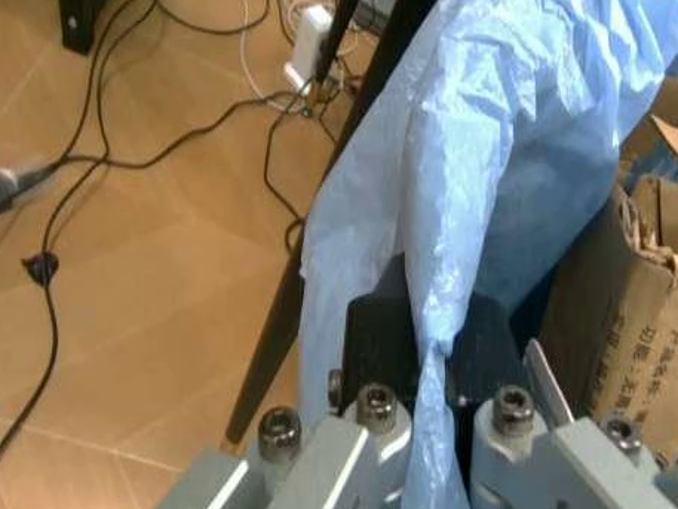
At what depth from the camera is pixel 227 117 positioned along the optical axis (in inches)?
47.32

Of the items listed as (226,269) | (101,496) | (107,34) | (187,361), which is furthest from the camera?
(107,34)

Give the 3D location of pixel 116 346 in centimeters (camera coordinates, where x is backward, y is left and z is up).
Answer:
(-85.6, 38.1, -12.0)

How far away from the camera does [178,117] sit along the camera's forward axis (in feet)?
3.77

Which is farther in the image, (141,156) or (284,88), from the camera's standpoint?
(284,88)

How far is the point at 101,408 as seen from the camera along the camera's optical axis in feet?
2.62

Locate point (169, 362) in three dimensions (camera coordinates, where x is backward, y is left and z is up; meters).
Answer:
(-0.870, 0.296, -0.145)

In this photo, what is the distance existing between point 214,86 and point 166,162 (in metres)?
0.24

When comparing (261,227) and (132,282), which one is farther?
(261,227)

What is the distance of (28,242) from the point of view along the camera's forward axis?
89.6cm

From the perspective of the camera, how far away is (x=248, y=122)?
121.7cm

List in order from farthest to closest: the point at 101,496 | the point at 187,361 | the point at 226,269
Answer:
1. the point at 226,269
2. the point at 187,361
3. the point at 101,496

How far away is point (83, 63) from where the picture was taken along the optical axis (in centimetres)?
113.9

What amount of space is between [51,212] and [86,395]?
0.960 ft

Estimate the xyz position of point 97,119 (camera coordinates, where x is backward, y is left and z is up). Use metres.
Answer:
(-1.075, 0.511, 0.214)

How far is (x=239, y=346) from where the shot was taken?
3.035ft

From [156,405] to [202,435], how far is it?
0.282 feet

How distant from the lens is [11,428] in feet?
2.46

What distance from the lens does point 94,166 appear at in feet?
3.33

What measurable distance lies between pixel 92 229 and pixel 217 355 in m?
0.30

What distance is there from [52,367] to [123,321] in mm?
120

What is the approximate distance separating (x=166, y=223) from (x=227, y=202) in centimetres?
13.4
